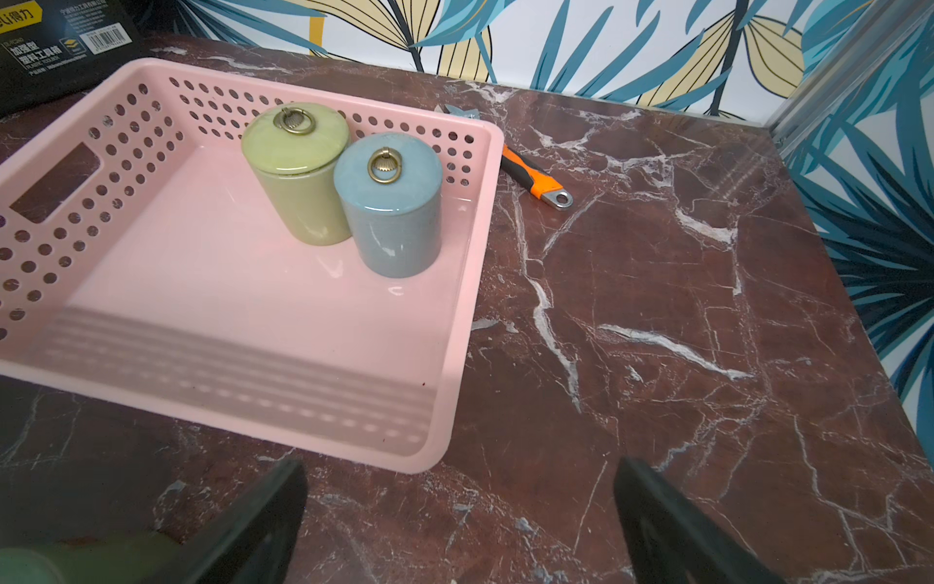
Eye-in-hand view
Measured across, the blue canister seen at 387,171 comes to 7 cm.
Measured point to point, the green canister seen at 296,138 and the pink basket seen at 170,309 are 17 cm apart.
